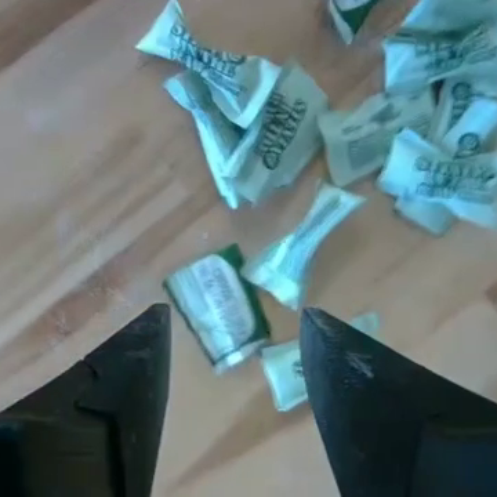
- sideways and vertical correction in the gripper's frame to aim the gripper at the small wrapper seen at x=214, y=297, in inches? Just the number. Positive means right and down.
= -0.2, 1.3
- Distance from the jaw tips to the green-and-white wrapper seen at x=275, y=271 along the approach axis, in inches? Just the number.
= 3.6
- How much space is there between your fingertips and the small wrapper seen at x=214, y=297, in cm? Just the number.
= 9.3
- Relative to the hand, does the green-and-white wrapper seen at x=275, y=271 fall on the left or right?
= right
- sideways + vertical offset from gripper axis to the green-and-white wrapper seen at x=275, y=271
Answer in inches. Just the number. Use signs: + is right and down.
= 0.9, 0.8
